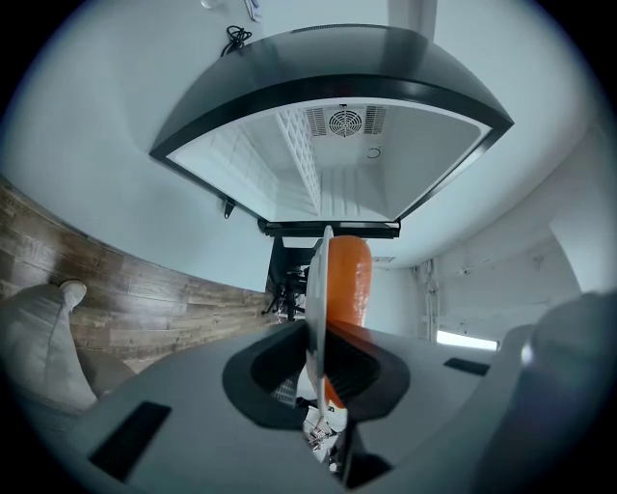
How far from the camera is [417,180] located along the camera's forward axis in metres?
0.239

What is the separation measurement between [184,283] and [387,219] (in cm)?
126.1

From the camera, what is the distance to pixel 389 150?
336mm

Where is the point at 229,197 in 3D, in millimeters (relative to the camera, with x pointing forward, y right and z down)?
(313, -188, -123)

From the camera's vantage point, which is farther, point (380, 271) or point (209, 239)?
point (380, 271)

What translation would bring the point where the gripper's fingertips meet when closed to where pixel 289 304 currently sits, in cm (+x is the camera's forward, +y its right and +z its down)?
(202.4, -29.6, 80.4)

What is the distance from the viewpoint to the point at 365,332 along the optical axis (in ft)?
0.264

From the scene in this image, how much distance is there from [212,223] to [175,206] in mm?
98

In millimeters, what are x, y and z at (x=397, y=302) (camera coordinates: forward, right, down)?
(3048, 2131, 1294)

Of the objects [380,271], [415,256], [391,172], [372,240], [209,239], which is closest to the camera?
[209,239]

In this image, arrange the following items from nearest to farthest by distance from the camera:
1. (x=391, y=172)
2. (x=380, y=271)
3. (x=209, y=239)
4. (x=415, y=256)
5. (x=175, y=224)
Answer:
(x=175, y=224) → (x=209, y=239) → (x=391, y=172) → (x=415, y=256) → (x=380, y=271)

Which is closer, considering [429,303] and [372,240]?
[372,240]

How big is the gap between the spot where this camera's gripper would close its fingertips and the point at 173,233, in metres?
0.282

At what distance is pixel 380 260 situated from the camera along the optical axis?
2839mm

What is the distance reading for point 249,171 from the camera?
33.8cm

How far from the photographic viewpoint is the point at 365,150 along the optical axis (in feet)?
1.252

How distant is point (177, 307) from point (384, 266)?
144.63 inches

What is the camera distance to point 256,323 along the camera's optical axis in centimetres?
183.8

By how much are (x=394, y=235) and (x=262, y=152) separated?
48.8cm

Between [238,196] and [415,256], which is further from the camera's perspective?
[415,256]

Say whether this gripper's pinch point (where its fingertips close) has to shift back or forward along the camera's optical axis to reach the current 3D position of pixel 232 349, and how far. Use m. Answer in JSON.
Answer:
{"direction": "back", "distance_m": 0.049}

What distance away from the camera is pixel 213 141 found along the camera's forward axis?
21.0 centimetres

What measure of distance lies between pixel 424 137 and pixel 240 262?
0.526 metres

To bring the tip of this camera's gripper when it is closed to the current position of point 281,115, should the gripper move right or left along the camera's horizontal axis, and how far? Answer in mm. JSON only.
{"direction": "left", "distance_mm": 40}

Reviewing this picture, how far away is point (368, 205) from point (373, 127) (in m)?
0.222

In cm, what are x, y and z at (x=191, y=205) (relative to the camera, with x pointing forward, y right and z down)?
(24.0, -23.5, -8.5)

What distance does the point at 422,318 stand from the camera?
2651 mm
